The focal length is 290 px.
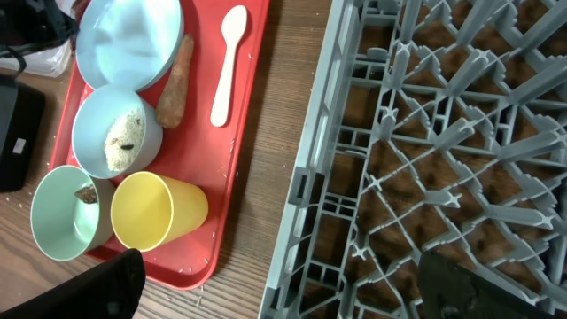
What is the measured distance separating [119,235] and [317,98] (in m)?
0.23

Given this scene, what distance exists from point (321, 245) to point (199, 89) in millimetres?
244

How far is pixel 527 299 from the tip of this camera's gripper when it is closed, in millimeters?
183

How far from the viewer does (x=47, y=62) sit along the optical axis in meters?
0.46

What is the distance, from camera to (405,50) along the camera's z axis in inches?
8.48

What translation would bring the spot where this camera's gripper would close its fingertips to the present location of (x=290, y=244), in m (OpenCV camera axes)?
(0.008, 0.033, 0.133)

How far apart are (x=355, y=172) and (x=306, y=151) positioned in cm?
10.2

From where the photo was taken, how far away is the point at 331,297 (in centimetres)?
28.7

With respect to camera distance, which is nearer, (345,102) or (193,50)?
(345,102)

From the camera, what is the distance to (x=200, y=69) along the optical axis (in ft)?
1.23

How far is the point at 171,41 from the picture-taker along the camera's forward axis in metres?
0.38

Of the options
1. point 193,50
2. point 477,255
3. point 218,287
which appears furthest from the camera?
point 193,50

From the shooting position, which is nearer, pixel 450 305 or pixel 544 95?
pixel 450 305

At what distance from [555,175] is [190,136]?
1.241 ft

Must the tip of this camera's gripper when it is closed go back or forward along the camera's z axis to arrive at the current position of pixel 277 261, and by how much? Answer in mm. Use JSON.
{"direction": "forward", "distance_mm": 125}

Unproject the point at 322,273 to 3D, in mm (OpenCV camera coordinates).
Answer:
(42, 116, 291)

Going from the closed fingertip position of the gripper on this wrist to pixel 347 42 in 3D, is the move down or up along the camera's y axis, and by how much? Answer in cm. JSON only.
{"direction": "up", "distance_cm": 14.1}

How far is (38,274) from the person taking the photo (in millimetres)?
428

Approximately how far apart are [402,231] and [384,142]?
9.0 cm

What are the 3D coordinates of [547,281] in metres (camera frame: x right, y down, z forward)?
(0.216, 0.100, 0.232)

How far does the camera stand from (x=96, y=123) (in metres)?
0.39

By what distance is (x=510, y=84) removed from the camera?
0.27 m

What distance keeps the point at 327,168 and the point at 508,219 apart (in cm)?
14.9

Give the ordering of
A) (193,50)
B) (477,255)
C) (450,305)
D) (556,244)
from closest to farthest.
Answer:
(450,305), (556,244), (477,255), (193,50)

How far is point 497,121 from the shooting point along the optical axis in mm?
260

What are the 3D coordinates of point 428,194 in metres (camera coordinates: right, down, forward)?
(0.132, 0.032, 0.255)

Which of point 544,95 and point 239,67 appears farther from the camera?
point 239,67
